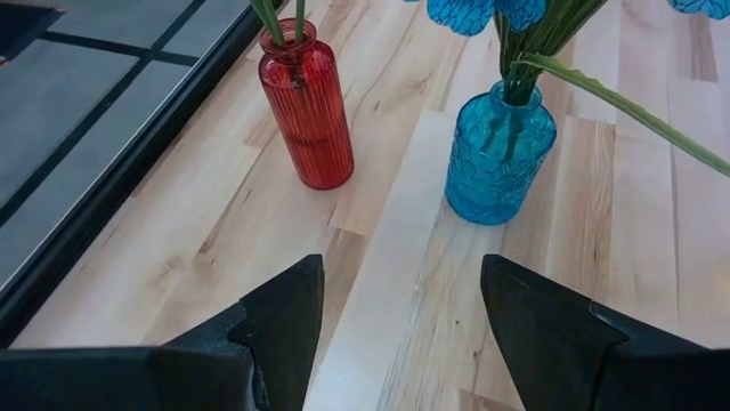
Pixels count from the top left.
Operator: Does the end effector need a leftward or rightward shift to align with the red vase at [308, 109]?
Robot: left
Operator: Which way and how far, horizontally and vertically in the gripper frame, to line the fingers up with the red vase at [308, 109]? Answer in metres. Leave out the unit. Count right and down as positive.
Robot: (-0.052, -0.033)
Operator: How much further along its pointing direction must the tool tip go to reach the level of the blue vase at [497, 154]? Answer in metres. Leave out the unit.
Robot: 0.133
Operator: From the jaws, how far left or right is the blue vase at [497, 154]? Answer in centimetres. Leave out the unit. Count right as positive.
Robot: +7.0
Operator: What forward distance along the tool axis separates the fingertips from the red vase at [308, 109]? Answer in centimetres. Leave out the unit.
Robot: 16.4
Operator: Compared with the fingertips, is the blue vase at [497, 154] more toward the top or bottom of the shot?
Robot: top
